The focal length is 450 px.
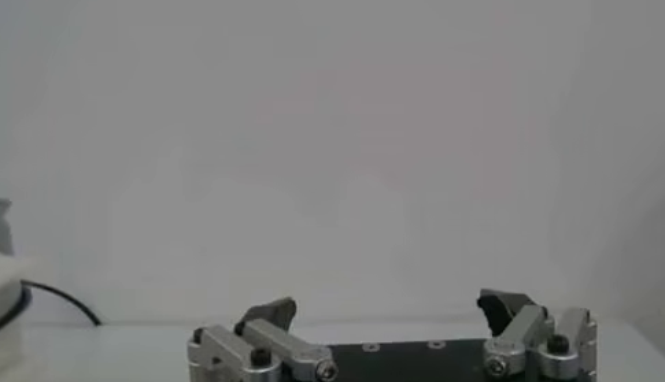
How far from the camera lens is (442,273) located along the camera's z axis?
573mm

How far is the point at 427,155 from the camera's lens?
549 millimetres

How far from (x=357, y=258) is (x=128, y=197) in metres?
0.325

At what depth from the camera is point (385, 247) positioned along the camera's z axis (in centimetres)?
58.1

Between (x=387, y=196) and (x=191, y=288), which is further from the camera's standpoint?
(x=191, y=288)

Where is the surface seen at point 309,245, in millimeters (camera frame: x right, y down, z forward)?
(-29, 72, 600)

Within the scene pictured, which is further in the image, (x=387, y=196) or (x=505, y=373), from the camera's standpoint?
(x=387, y=196)

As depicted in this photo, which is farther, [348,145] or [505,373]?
[348,145]

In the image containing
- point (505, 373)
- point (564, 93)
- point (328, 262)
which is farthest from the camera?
point (328, 262)

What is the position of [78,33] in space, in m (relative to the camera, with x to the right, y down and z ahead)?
(-0.326, -0.203, 0.606)

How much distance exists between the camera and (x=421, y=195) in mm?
560

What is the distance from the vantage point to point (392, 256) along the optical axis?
0.582 meters

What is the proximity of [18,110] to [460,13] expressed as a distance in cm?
59.6

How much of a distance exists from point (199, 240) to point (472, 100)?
401 millimetres

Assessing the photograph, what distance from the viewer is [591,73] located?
0.498 m

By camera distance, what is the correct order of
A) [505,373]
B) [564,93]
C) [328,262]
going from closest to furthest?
[505,373]
[564,93]
[328,262]

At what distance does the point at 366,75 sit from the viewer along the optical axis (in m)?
0.545

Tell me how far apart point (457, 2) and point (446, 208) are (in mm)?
244

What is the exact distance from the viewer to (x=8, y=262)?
0.917 ft

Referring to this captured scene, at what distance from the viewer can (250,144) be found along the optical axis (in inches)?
23.16

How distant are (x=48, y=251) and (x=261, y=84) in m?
0.406

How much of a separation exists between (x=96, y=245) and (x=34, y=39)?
286 mm

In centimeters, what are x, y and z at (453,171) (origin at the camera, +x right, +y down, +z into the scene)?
(14.9, -2.3, 54.7)
